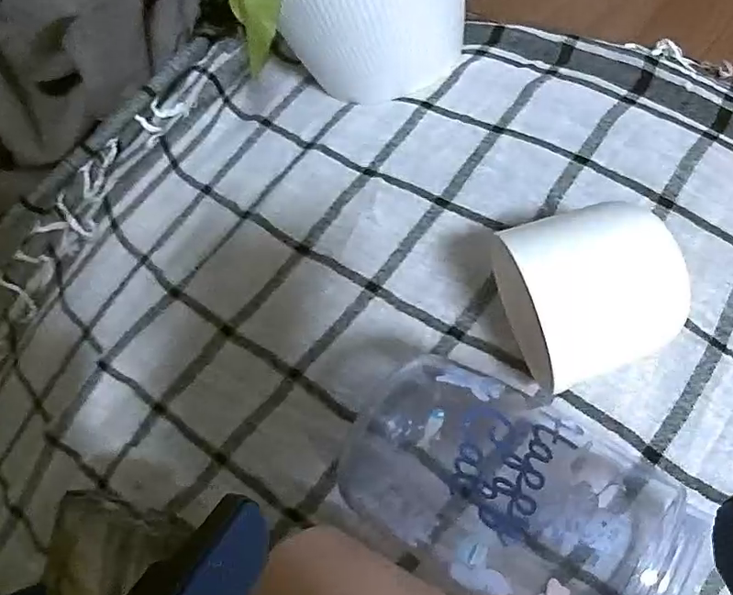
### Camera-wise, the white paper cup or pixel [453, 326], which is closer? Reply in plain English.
In the depth comparison of the white paper cup and pixel [453, 326], the closer one is the white paper cup.

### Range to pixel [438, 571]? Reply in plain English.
In camera coordinates, pixel [438, 571] has a depth of 16.9 centimetres.

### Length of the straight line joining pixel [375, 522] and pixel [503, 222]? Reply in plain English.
The direct distance between pixel [375, 522] and pixel [503, 222] works out to 16.7 centimetres.

